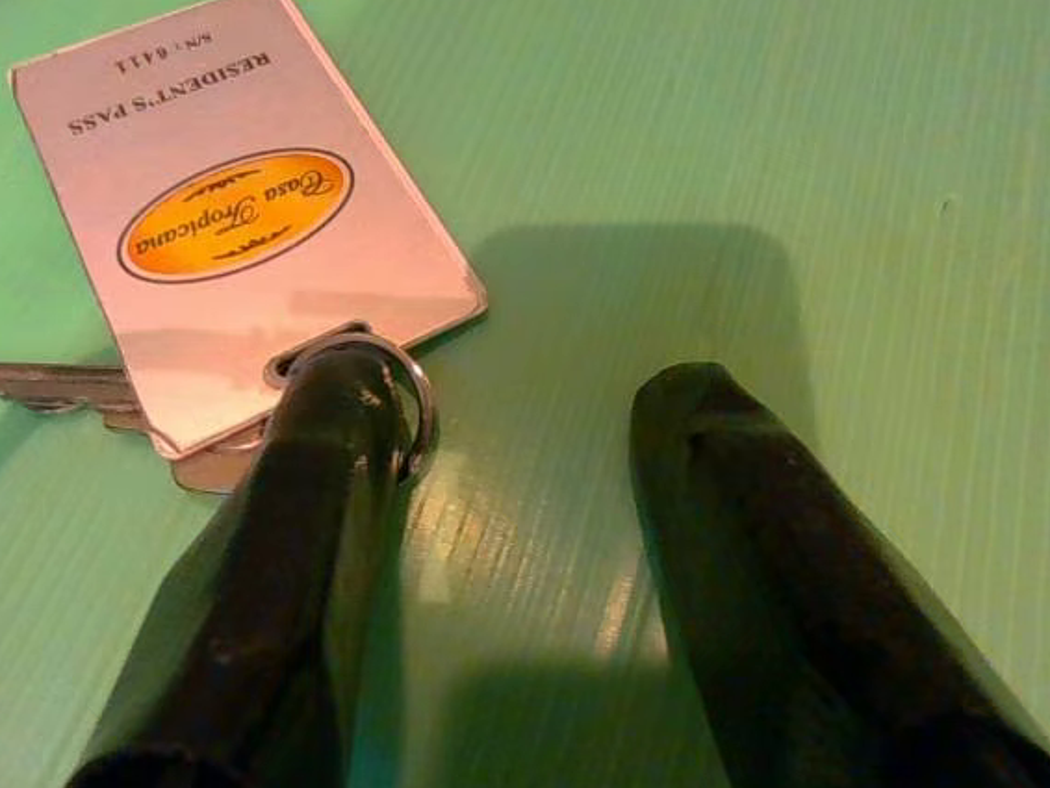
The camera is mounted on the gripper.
A gripper closing on the tag needs an opening of about 0.051 m.
By my estimate, the tag is 0.117 m from the camera.
